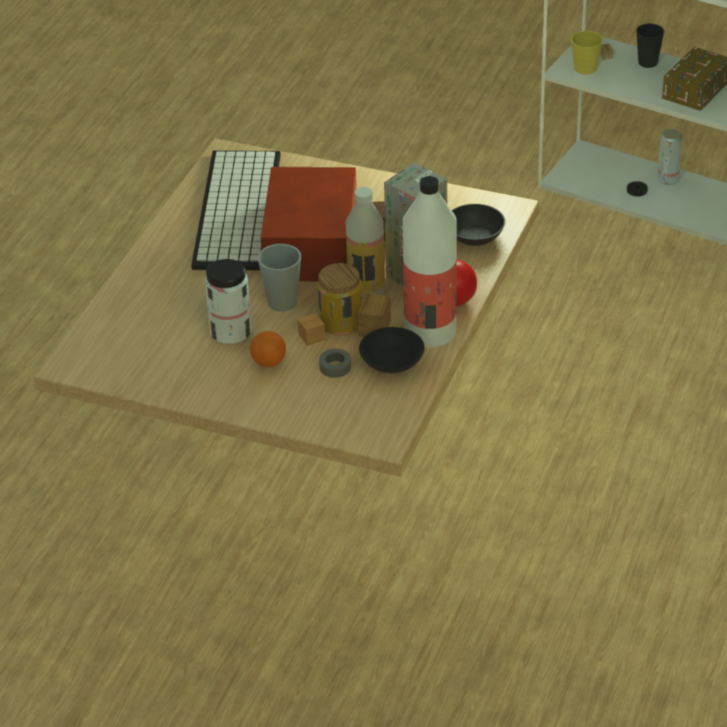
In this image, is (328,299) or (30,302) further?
(30,302)

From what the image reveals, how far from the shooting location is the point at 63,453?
14.408 ft

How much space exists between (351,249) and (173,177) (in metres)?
1.73

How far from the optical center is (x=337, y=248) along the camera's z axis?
356.8 cm

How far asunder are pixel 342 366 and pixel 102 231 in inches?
67.97

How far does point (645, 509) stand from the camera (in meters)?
4.21

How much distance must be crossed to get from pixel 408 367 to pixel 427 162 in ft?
6.12

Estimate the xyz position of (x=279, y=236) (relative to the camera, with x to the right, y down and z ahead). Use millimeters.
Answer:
(-146, -220, 3561)

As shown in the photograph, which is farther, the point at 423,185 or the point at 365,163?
the point at 365,163

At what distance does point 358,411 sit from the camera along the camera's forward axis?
11.003ft

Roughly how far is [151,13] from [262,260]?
2.43 meters

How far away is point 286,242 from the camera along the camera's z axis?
3565 millimetres

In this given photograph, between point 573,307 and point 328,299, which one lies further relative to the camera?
point 573,307

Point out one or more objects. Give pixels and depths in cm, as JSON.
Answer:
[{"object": "bottle", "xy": [430, 266], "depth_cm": 336.1}, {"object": "keyboard", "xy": [233, 208], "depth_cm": 376.5}]

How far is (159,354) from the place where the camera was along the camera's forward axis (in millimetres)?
3478

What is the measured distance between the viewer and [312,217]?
3.60m

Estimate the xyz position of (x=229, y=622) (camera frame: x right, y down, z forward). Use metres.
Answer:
(-0.262, 0.505, 4.006)

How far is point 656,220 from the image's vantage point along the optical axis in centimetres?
495.5
